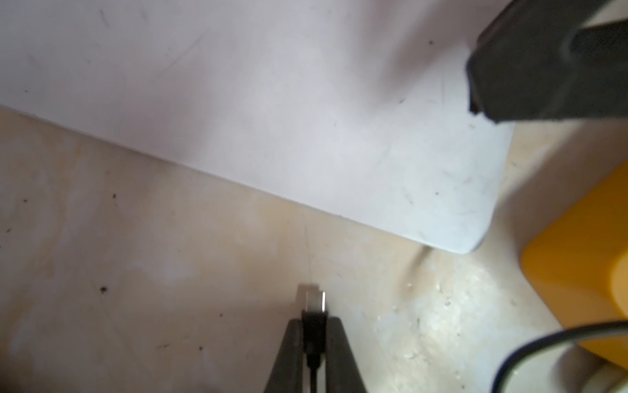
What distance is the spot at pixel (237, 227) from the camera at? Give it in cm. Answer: around 10 centimeters
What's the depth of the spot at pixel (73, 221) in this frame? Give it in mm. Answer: around 99 millimeters
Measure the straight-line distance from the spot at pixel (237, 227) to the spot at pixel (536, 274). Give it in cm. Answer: around 12 centimeters
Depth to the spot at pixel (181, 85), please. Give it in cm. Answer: around 9 centimeters
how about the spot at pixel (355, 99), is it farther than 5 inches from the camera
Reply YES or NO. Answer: NO
